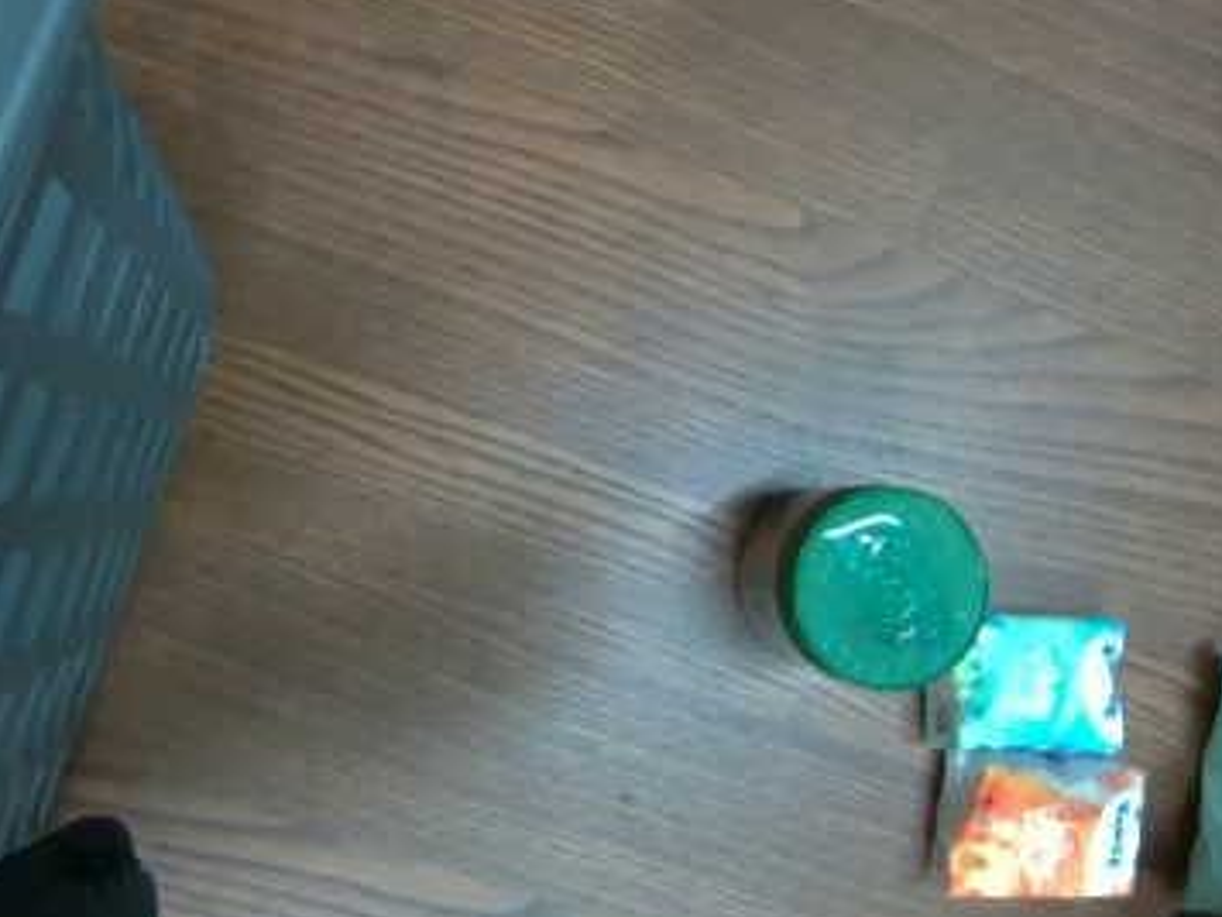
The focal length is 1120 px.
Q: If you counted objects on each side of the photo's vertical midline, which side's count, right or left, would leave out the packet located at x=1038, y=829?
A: left
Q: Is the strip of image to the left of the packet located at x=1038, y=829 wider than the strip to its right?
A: yes
